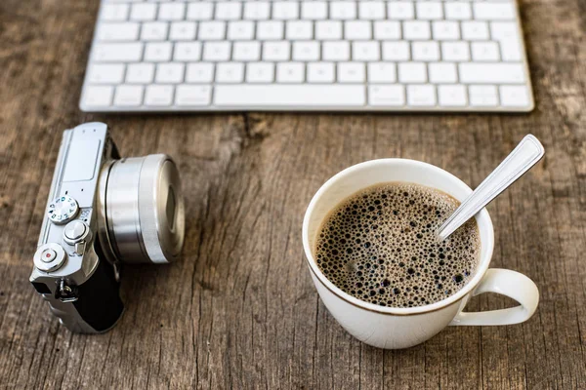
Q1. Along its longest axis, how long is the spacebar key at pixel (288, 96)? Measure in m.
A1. Around 0.095 metres

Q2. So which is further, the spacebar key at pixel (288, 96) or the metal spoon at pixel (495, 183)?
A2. The spacebar key

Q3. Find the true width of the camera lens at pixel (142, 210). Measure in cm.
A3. Around 5.8 centimetres

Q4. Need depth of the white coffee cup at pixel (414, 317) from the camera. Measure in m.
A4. Around 0.477 metres

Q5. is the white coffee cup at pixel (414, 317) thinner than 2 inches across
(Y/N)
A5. N

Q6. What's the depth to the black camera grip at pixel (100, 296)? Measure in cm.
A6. Around 53.4 centimetres

